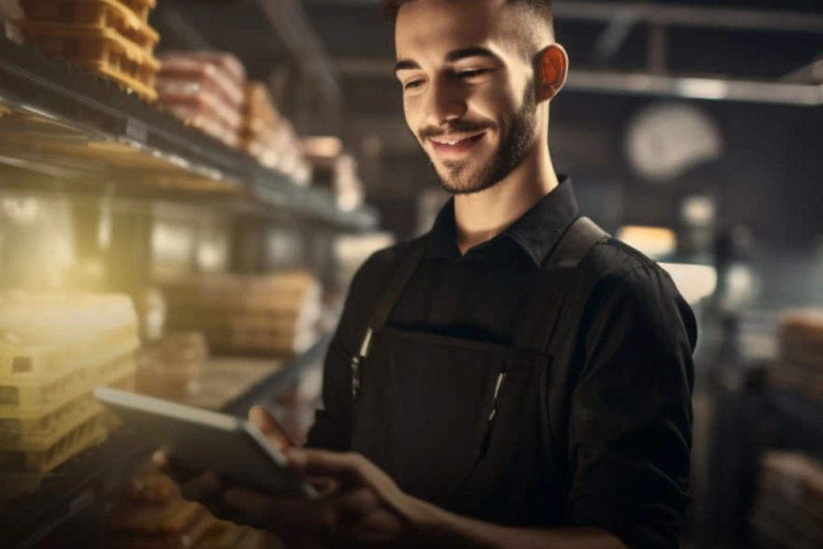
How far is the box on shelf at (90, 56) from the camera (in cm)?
133.7
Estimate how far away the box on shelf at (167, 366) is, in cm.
226.6
